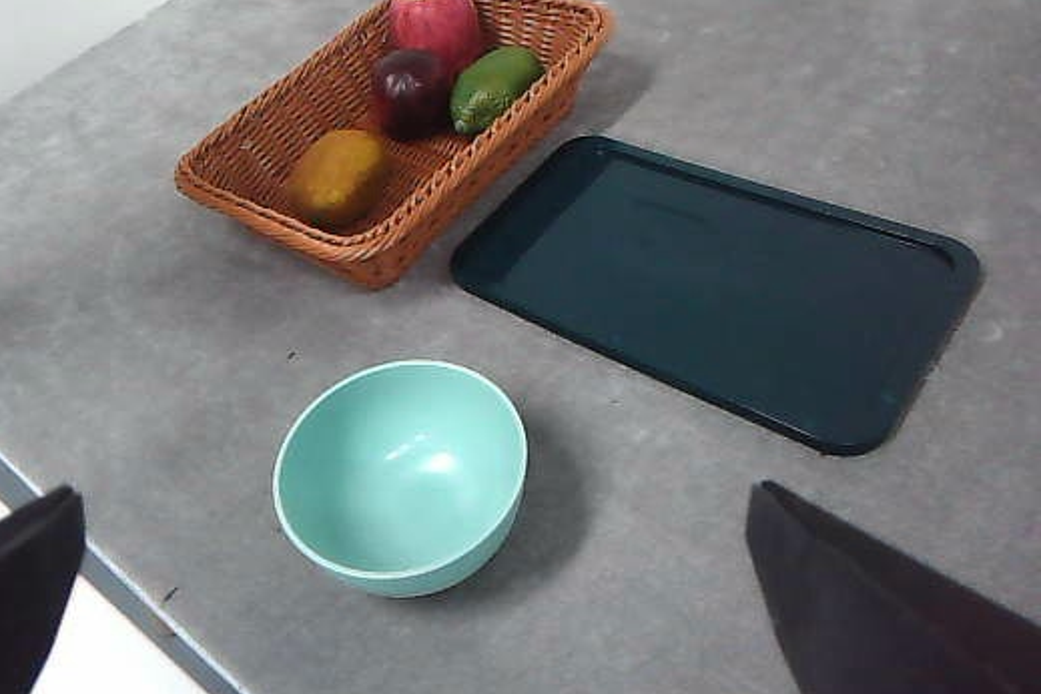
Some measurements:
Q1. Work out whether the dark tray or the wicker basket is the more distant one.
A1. The wicker basket

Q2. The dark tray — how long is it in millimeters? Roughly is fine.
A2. 271 millimeters

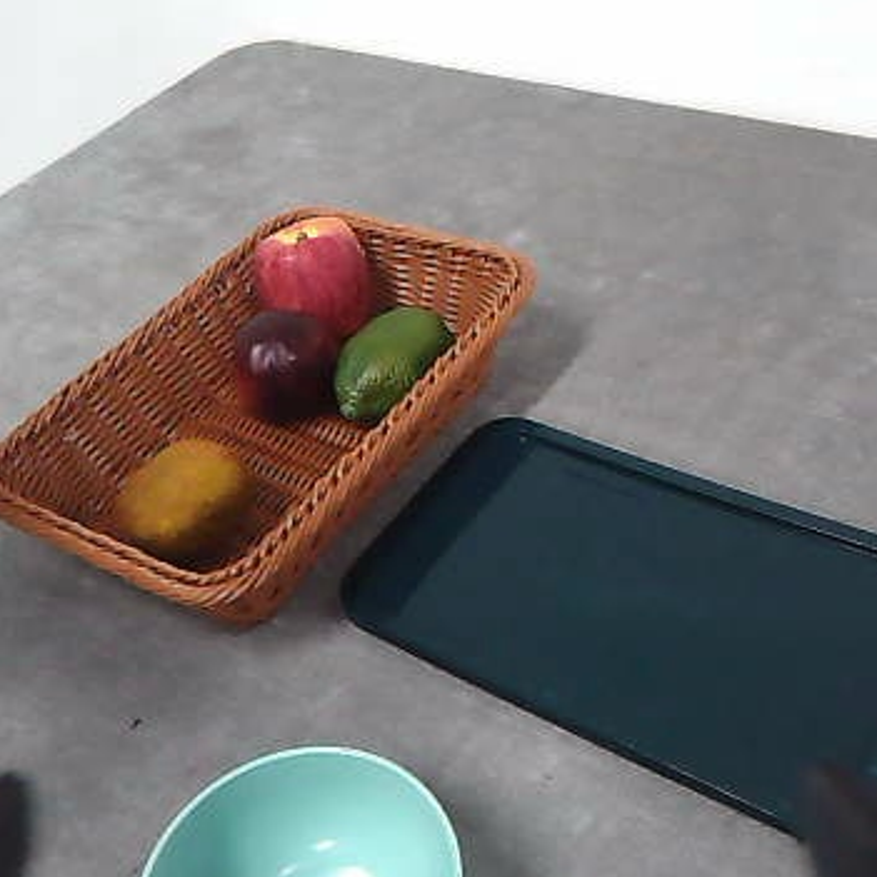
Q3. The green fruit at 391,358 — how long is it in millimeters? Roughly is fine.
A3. 73 millimeters

